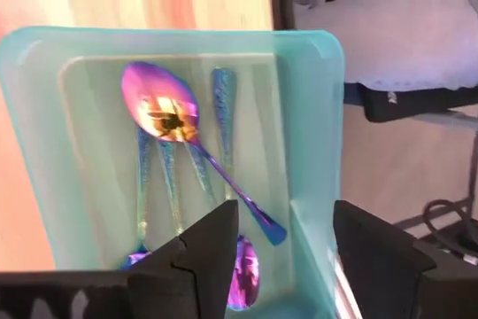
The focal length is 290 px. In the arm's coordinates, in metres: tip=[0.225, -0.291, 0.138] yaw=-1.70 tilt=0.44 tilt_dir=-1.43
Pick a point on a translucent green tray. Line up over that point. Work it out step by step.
Translucent green tray: pixel (316, 133)
Where the gripper would land: (202, 149)
Gap right in the picture ≈ 0.094 m
Gap up in the picture ≈ 0.010 m
Picture right, in the arm's axes = (cos(yaw), sin(yaw)) = (cos(-1.70), sin(-1.70)) = (-0.129, -0.992)
Picture up, in the arm's axes = (-sin(yaw), cos(yaw)) = (0.992, -0.129)
Move = gap right × picture right + gap up × picture up = 0.094 × (-0.129, -0.992) + 0.010 × (0.992, -0.129) = (-0.002, -0.095) m
Target = tip + move = (0.225, -0.291) + (-0.002, -0.095) = (0.223, -0.386) m
Length of the move = √((-0.002)² + (-0.095)²) = 0.095 m
Lined up to begin with (within 0.02 m)? 0.095 ≥ 0.02, so no
